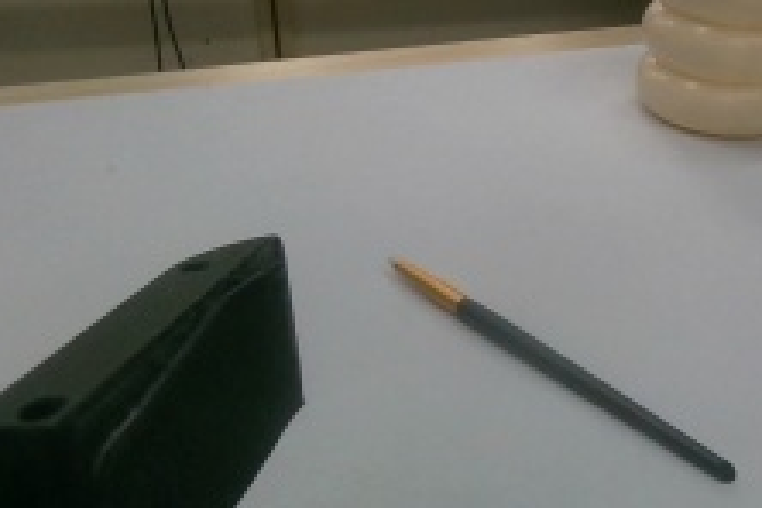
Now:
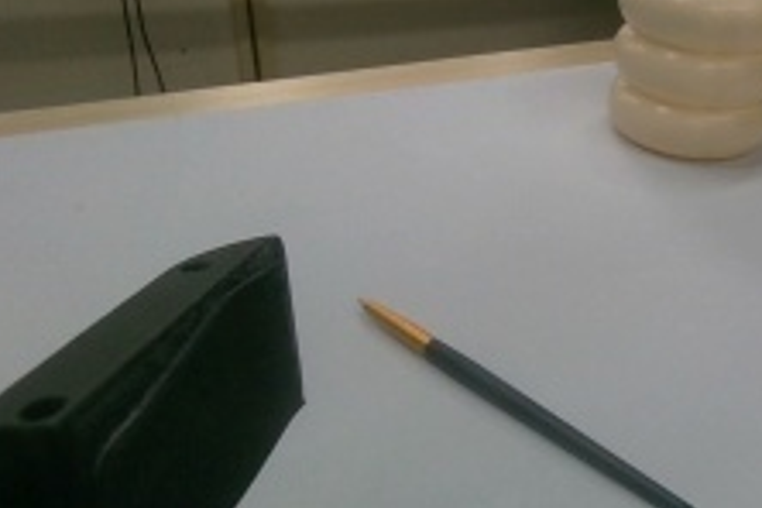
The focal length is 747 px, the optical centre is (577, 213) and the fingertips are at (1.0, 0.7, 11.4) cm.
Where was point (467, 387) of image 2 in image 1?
[500, 346]
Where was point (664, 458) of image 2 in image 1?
[699, 418]
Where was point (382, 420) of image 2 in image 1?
[413, 376]
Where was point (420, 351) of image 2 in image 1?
[452, 310]
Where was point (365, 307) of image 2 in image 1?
[395, 266]
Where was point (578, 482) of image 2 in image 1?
[612, 439]
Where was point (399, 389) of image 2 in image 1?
[429, 349]
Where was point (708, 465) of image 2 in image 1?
[743, 425]
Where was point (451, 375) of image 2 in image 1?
[483, 334]
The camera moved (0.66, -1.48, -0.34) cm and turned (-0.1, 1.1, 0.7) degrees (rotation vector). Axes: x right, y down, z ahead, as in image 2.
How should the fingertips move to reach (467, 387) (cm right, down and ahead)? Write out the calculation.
Same point in image 1: (500, 346)
Lens distortion: small
With the camera's turn undone = (500, 346) rotated by (0.1, -1.1, -0.7) degrees = (487, 346)
Parallax in y = 346 - 387 = -41 px
Pixels from centre = 346 - 213 = 133 px
Depth = (focal length * move down - pixels from centre * move ahead) / parallax = (747 * (-1.48) - 133 * (-0.34)) / (-41) = (-1105.56 - (-45.22)) / (-41) = -1060.34 / (-41) = 25.9 cm
Right of the camera = (x - centre x) * depth / focal length = (467 - 577) * 25.9 / 747 = -3.8 cm
Down from the camera = (y - centre y) * depth / focal length = (387 - 213) * 25.9 / 747 = 6.0 cm
From the fingertips = (right, down, depth) - fingertips = (-3.8, 6.0, 25.9) - (1.0, 0.7, 11.4) = (-4.8, 5.3, 14.5) cm
Is that point where the fingertips would close? no
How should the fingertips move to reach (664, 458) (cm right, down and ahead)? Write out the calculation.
Same point in image 1: (699, 418)
Lens distortion: small
With the camera's turn undone = (699, 418) rotated by (0.1, -1.1, -0.7) degrees = (687, 415)
Parallax in y = 415 - 458 = -43 px
Pixels from centre = 415 - 213 = 202 px
Depth = (focal length * move down - pixels from centre * move ahead) / parallax = (747 * (-1.48) - 202 * (-0.34)) / (-43) = (-1105.56 - (-68.68)) / (-43) = -1036.88 / (-43) = 24.1 cm
Right of the camera = (x - centre x) * depth / focal length = (664 - 577) * 24.1 / 747 = 2.8 cm
Down from the camera = (y - centre y) * depth / focal length = (458 - 213) * 24.1 / 747 = 7.9 cm
From the fingertips = (right, down, depth) - fingertips = (2.8, 7.9, 24.1) - (1.0, 0.7, 11.4) = (1.8, 7.2, 12.7) cm
Is that point where the fingertips would close? no
